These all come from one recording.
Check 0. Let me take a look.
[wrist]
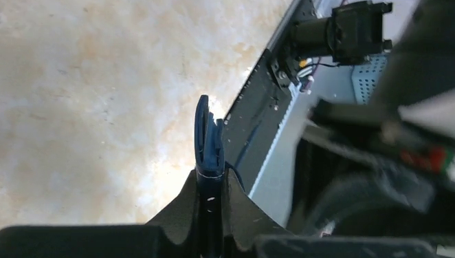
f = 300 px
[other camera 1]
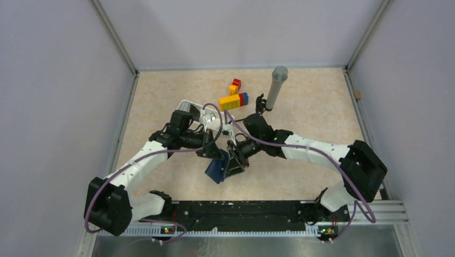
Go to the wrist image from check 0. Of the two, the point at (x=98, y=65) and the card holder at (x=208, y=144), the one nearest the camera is the card holder at (x=208, y=144).
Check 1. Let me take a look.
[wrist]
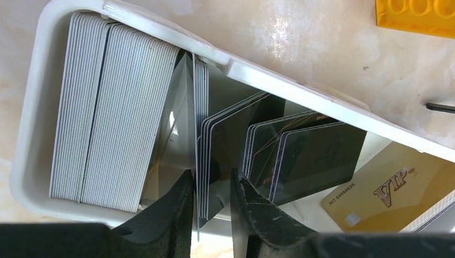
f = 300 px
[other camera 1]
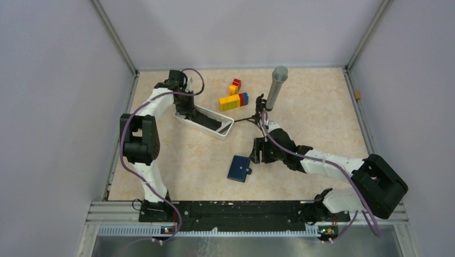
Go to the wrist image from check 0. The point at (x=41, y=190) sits 0.213 meters from the camera.
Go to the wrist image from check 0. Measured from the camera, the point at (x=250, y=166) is 0.443 meters away.
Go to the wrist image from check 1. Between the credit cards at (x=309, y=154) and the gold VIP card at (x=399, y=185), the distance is 0.081 meters.
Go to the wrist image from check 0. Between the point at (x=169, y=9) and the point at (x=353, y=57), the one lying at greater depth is the point at (x=353, y=57).
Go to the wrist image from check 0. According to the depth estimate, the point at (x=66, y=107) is 0.226 meters from the camera.
